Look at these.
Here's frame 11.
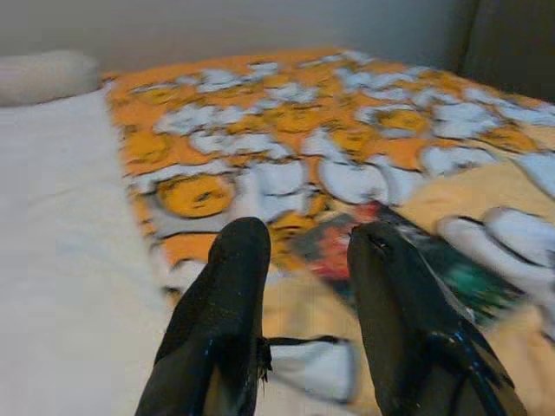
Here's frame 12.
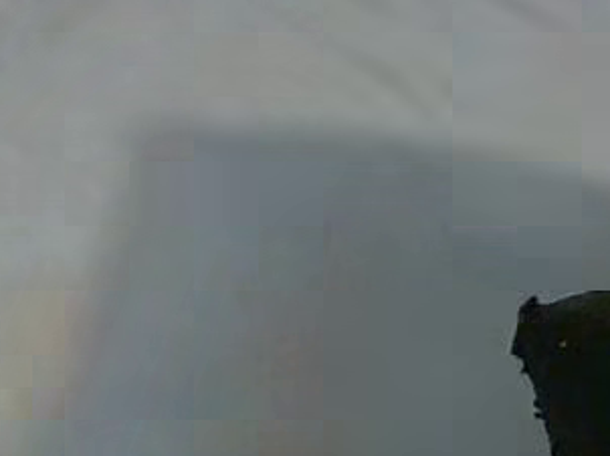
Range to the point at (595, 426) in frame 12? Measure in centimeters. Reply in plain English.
Roughly 8.9 centimeters.
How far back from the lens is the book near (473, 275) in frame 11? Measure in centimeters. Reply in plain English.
It's 34.6 centimeters away.
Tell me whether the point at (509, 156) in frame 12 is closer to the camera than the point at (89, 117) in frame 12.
yep
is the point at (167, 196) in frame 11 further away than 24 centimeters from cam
yep
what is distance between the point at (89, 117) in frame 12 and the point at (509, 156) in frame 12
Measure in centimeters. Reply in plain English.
About 28.0 centimeters.
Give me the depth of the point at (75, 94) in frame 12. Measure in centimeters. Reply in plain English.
That's 60.5 centimeters.
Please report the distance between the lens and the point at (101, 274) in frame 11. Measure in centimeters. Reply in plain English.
The depth is 42.5 centimeters.
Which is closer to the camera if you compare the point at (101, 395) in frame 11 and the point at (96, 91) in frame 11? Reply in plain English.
Looks like the point at (101, 395) in frame 11.
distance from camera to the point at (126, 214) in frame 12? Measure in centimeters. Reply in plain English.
I'd say 48.8 centimeters.
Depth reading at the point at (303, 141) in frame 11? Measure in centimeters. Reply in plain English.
66.0 centimeters from the camera.
